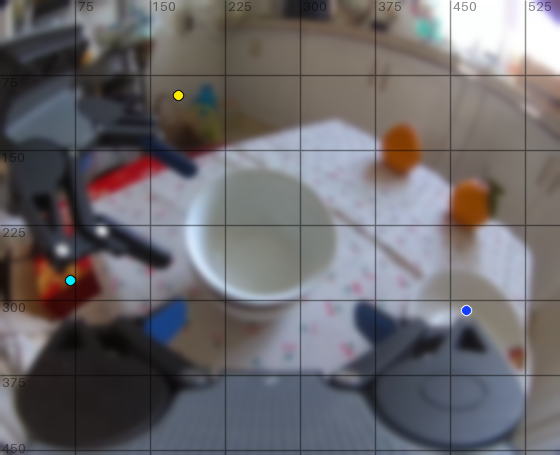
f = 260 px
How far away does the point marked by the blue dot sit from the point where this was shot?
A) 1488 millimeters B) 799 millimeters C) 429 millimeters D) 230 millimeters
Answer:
D
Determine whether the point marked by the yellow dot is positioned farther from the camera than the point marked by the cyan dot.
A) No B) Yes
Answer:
B
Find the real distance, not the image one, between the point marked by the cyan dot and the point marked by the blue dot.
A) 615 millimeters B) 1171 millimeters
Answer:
A
